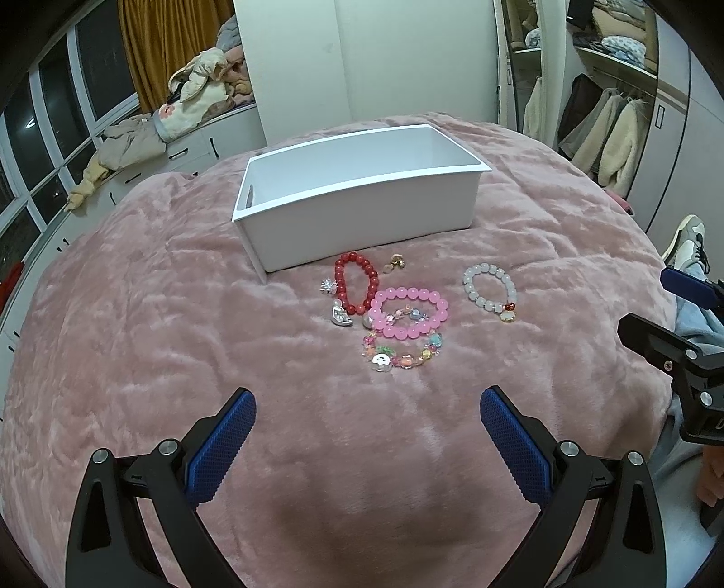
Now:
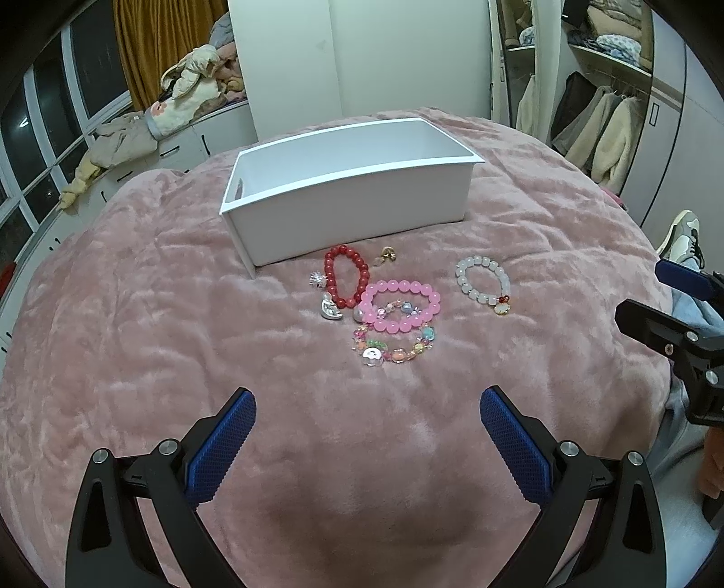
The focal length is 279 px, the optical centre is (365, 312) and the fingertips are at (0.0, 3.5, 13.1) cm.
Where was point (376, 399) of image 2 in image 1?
[384, 403]
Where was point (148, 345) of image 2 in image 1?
[161, 348]
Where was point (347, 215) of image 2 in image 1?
[358, 223]
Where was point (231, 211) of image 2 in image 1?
[243, 219]
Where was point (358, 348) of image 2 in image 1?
[367, 354]
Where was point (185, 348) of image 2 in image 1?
[197, 352]
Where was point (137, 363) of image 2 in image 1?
[149, 366]
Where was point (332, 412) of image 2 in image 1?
[342, 416]
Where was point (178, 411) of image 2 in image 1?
[192, 413]
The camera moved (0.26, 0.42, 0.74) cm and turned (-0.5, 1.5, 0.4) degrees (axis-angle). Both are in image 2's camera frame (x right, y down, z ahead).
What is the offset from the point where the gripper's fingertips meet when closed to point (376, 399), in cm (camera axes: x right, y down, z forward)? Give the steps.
Match in image 1: (384, 403)
Lens distortion: small
Without the rotation = (384, 403) rotated by (0.5, -1.5, -0.4) degrees = (377, 400)
Parallax in x = 377 - 376 = 1 px, too small to triangulate
Depth ≈ 21.7 cm
Right of the camera ≈ 0.9 cm
Down from the camera ≈ 7.0 cm
From the fingertips = (right, down, depth) - fingertips = (0.9, 7.0, 21.7) - (0.0, 3.5, 13.1) = (0.9, 3.5, 8.6) cm
Would closing now pinch that exact spot? no
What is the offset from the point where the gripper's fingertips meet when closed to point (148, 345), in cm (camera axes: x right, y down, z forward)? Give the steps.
Match in image 1: (161, 348)
Lens distortion: too large to triangulate
Depth ≈ 23.6 cm
Right of the camera ≈ -23.7 cm
Down from the camera ≈ 3.6 cm
From the fingertips = (right, down, depth) - fingertips = (-23.7, 3.6, 23.6) - (0.0, 3.5, 13.1) = (-23.7, 0.1, 10.5) cm
Would closing now pinch that exact spot? no
